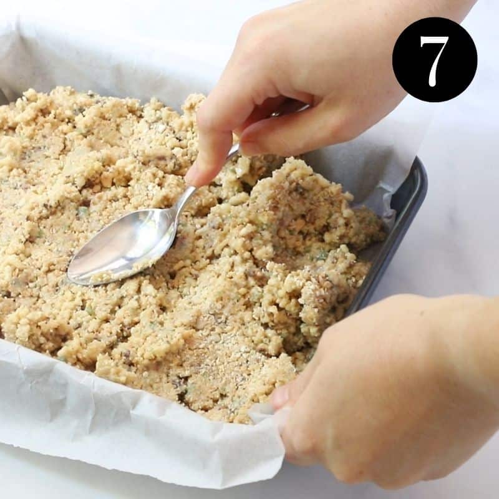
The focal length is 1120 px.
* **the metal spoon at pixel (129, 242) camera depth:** 53 cm.
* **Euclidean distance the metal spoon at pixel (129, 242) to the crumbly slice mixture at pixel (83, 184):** 4 cm.
